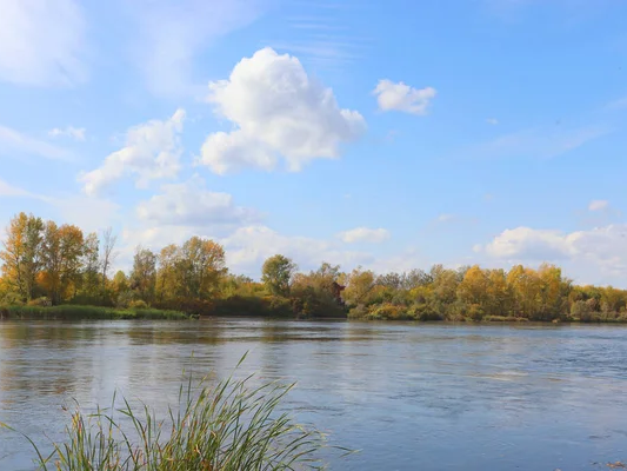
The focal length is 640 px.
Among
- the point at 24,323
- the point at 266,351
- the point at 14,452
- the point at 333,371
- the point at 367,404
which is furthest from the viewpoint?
the point at 24,323

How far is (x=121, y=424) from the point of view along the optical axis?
1163cm

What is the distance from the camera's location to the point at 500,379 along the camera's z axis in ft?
66.2

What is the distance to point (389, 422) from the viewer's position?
12727 millimetres

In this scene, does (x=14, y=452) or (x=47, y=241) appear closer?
(x=14, y=452)

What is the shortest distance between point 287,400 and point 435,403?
3542mm

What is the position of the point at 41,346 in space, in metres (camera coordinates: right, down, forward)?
(-12.15, 4.97, 28.59)

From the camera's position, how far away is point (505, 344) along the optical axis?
38602 mm

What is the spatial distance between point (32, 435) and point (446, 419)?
791cm

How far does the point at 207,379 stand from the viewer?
694 inches

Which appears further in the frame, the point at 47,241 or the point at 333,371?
the point at 47,241

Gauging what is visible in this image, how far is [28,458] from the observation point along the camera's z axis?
960cm

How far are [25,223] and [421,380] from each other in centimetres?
6399

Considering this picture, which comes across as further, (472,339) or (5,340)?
(472,339)

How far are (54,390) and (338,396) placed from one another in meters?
6.99

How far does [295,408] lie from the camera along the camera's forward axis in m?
13.9

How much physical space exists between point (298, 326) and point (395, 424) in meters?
50.6

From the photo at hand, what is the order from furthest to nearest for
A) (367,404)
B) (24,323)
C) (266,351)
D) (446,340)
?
1. (24,323)
2. (446,340)
3. (266,351)
4. (367,404)

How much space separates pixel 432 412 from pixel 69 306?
199 ft

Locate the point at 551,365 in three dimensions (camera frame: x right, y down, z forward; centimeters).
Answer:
(945, 517, 2533)

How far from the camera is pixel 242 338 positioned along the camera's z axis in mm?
37677

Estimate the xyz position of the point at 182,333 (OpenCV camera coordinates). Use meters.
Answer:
(-8.69, 6.54, 42.54)

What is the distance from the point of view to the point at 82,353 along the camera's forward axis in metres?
25.7
